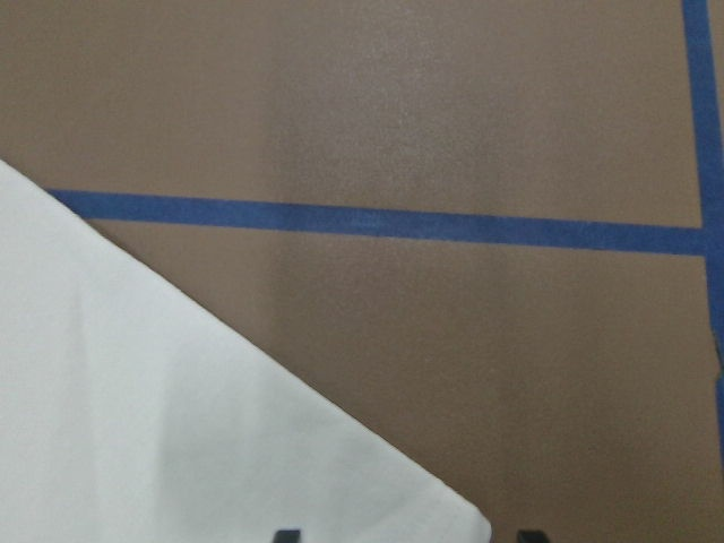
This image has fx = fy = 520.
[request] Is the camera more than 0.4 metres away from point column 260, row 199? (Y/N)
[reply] N.
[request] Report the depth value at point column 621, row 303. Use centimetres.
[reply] 17.0 centimetres.
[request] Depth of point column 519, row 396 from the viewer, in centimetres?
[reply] 16.3 centimetres.
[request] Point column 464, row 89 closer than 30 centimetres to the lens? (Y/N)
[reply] Y.
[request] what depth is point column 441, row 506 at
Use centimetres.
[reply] 15.5 centimetres.
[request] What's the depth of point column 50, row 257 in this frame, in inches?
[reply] 6.9 inches.
